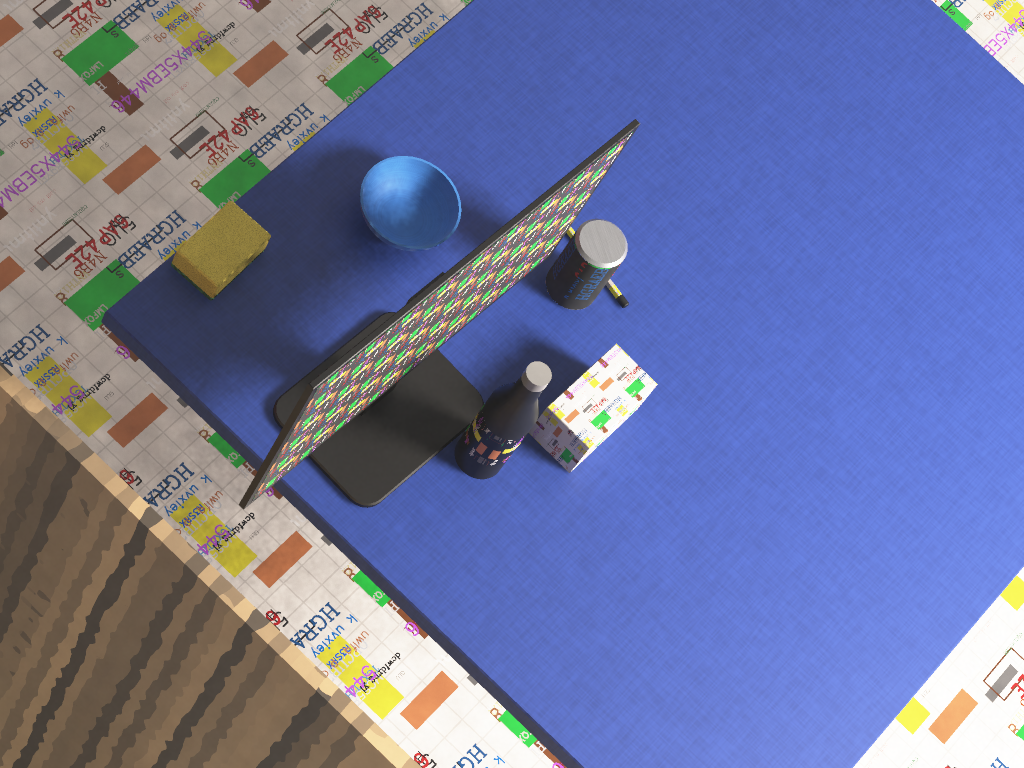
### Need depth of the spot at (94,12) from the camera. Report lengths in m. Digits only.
4.70

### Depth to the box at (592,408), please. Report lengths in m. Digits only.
3.50

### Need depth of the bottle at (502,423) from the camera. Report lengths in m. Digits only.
3.38

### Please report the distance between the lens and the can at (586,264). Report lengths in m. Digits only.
3.54

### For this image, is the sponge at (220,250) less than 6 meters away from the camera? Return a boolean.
true

